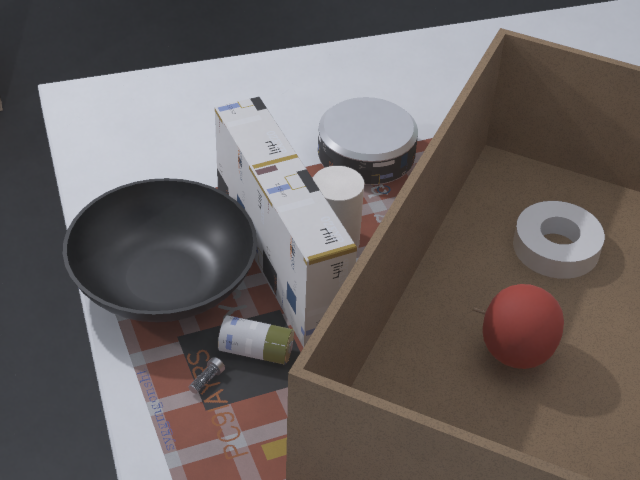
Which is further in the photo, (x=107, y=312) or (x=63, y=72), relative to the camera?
(x=63, y=72)

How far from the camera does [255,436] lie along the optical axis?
0.78 meters

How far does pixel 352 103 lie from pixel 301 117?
0.06 m

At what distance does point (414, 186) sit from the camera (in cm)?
79.3

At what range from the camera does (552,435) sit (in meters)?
0.79

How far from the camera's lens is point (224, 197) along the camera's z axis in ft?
2.93

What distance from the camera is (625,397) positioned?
2.664ft

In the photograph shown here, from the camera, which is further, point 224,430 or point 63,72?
point 63,72

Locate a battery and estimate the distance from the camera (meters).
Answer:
(256, 339), 0.812 meters

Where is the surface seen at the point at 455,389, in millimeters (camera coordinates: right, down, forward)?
(97, 106, 812)

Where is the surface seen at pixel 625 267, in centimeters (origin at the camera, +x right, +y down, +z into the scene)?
(24.3, 2.2, 90.5)

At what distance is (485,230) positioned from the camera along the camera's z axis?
930 millimetres

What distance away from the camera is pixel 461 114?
2.838 feet

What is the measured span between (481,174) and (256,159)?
0.749 feet

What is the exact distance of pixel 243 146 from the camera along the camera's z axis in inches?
33.73

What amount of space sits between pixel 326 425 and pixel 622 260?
1.116ft

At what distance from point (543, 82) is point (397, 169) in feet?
0.46

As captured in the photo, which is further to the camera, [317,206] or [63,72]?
[63,72]
